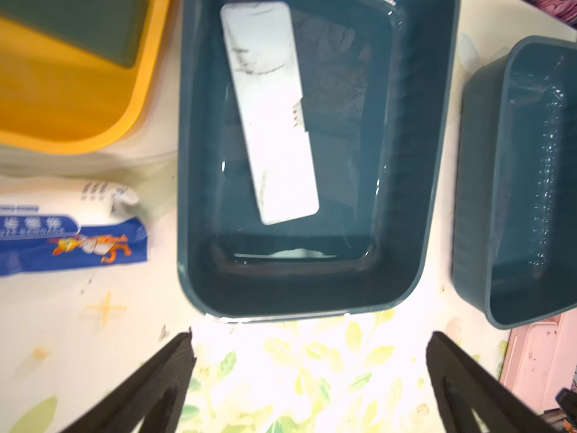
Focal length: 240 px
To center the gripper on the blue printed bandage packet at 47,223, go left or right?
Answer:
left
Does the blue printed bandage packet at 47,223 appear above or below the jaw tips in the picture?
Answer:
above
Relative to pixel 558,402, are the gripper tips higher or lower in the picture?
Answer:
higher
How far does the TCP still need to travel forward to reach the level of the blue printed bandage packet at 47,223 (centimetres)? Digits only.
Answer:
10.1
